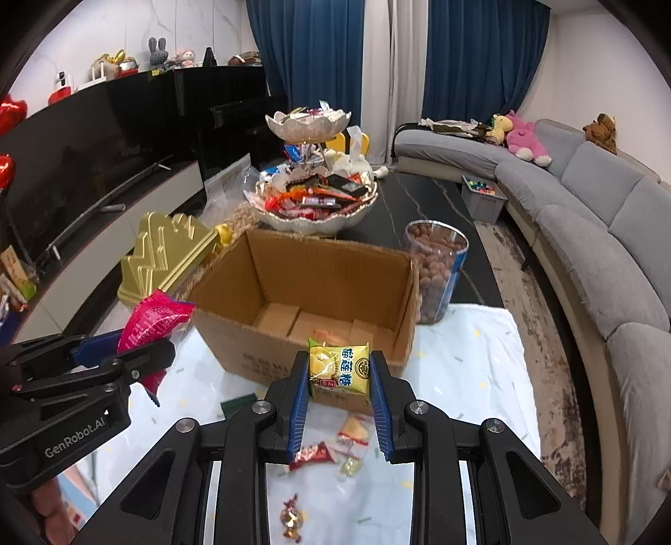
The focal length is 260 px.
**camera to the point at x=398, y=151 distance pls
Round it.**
The depth is 163 cm.

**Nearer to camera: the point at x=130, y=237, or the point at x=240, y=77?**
the point at x=130, y=237

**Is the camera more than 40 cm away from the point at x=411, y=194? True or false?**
true

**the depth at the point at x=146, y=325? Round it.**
It's 12 cm away.

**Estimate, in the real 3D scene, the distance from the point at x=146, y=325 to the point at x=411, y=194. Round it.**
My estimate is 83 cm.

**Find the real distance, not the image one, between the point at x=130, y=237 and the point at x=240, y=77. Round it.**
I get 179 cm.

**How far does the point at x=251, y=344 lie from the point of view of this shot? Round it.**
Its depth is about 24 cm.

